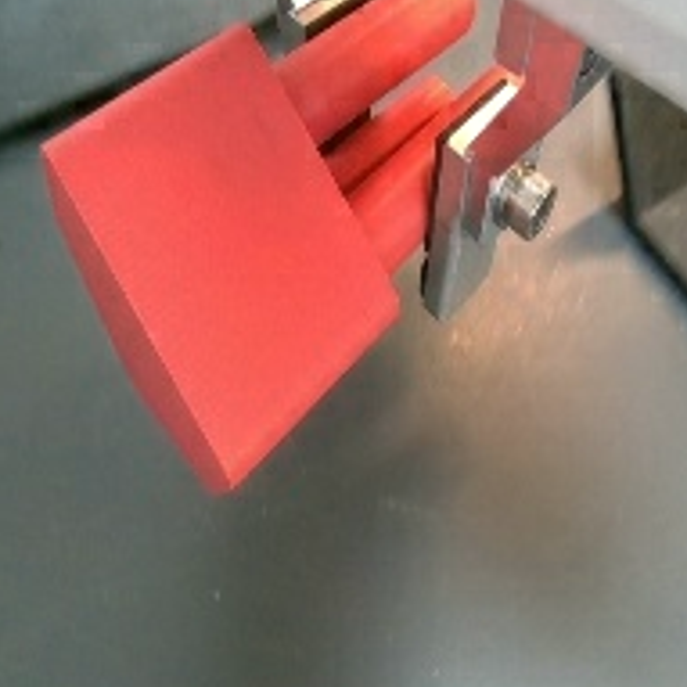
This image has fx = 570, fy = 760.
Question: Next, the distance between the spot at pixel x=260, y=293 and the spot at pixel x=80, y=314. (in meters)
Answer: roughly 0.117 m

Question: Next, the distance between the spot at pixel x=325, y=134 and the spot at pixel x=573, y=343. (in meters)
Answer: roughly 0.104 m

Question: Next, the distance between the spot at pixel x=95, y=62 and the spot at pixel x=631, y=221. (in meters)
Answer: roughly 0.217 m

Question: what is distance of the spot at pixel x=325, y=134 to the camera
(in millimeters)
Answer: roughly 132 mm

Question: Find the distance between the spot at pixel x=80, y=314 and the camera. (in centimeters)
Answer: roughly 19.4 cm

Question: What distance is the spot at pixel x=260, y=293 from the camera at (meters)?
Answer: roughly 0.104 m

